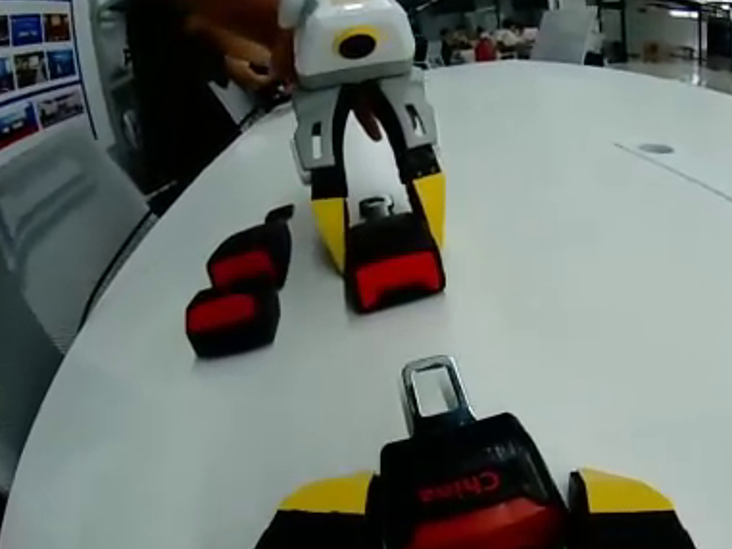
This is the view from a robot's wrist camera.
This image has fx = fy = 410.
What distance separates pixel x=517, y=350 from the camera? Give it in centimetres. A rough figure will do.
17 centimetres.
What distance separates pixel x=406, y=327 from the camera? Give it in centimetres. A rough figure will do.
21 centimetres.
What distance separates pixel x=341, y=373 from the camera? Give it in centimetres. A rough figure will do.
19 centimetres.
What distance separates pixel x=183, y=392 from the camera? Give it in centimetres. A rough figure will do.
21 centimetres.
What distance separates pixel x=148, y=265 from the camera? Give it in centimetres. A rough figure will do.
40 centimetres.
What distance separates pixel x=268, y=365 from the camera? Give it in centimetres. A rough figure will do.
21 centimetres.
